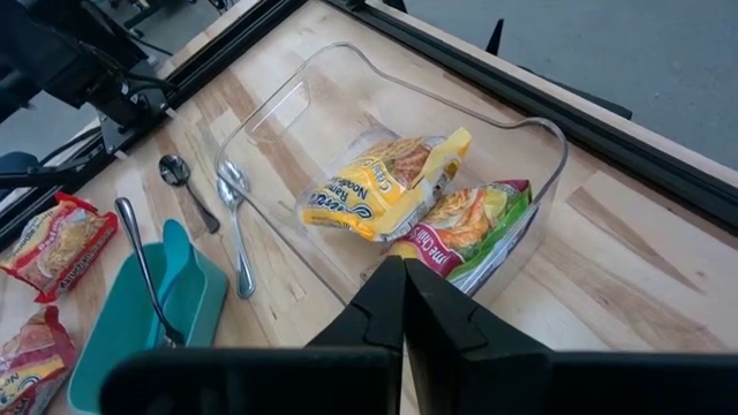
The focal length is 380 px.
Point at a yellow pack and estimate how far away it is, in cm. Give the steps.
Position in the image: (381, 194)
Opposite edges: (340, 227), (464, 129)
Size in pixels = √((464 - 340)² + (227 - 129)²) = 158 px
Real size ≈ 11.7 cm
Depth = focal length · real size / size in pixels = 380 · 11.7 / 158 = 28.1 cm
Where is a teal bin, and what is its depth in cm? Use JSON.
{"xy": [121, 334], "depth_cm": 37.4}
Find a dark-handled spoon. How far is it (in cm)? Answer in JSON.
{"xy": [173, 334], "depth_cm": 36.4}
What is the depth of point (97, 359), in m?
0.351
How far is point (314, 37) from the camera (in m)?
0.576
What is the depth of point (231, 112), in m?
0.560
